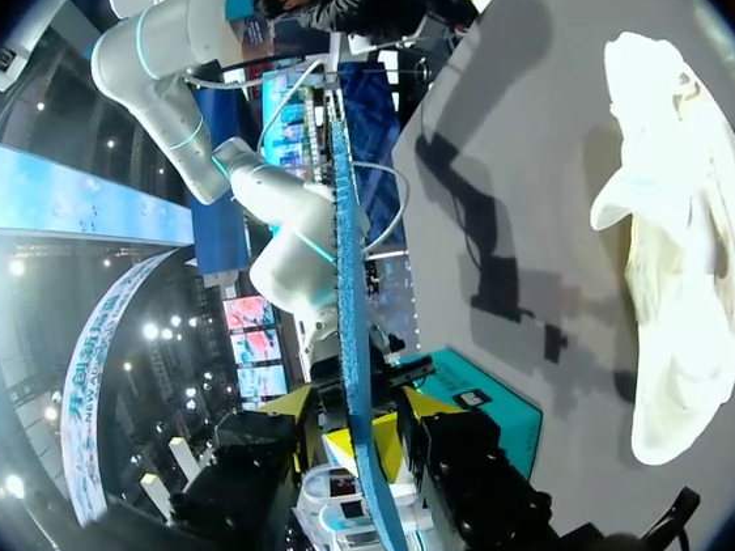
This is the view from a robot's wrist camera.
Point (192, 295) or point (488, 287): which one is nearer the camera? Answer: point (488, 287)
Point (192, 295) from point (543, 280), distance? A rough figure will do. Answer: around 7.0 meters
What distance separates point (232, 297) from the camera? A rough figure will do. Answer: around 6.2 meters
